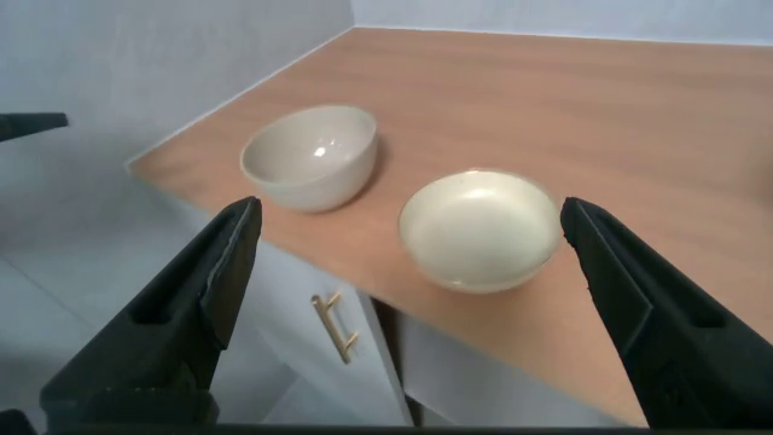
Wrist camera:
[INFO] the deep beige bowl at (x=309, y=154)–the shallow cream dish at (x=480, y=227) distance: 23 centimetres
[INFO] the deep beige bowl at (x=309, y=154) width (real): 14 centimetres
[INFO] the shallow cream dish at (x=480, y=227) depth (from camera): 37 centimetres
